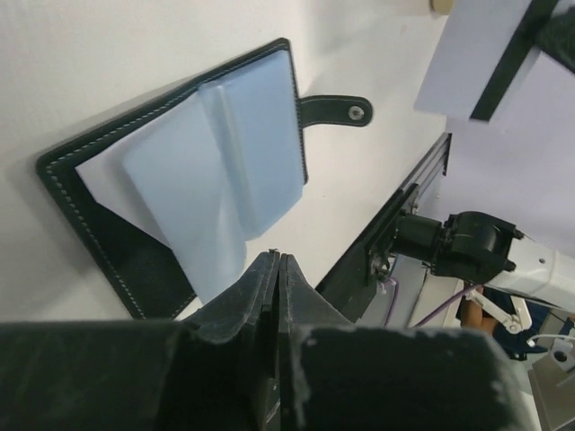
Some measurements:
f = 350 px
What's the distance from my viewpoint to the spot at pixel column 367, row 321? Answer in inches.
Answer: 21.4 inches
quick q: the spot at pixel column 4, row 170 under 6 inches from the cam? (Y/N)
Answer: Y
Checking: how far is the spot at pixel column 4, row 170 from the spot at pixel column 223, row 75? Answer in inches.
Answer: 4.0 inches
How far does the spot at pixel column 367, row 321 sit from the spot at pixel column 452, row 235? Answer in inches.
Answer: 7.4 inches
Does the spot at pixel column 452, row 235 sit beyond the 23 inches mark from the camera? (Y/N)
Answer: N
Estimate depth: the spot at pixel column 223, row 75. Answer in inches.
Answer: 6.9 inches
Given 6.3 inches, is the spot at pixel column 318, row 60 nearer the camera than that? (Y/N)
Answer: N
